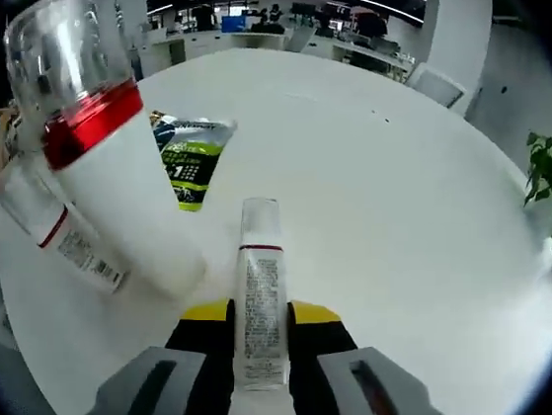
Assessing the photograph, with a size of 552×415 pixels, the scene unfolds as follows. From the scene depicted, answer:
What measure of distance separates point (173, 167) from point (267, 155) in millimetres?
105

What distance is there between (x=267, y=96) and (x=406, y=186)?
281 mm

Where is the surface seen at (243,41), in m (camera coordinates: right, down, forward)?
(-0.353, -2.016, 1.911)

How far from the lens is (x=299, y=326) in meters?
0.079

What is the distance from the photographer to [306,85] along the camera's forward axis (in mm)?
408

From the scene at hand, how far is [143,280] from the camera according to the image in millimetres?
131

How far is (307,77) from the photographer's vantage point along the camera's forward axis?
459 millimetres

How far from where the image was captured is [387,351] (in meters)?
0.109

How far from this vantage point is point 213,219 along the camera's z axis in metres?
0.171

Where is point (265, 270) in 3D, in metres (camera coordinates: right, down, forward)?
(-0.006, 0.035, 0.112)

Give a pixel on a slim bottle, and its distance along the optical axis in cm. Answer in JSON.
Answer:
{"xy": [260, 298], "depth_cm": 10.0}

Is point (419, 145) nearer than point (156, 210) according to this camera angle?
No

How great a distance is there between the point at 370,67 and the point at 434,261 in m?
3.330

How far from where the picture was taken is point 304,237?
166 mm

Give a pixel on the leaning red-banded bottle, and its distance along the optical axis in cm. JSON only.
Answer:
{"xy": [98, 160], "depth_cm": 4.3}

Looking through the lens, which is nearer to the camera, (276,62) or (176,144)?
(176,144)

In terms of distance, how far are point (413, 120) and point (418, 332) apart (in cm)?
43.9

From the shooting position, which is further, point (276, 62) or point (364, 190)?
point (276, 62)

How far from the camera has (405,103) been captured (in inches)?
17.68
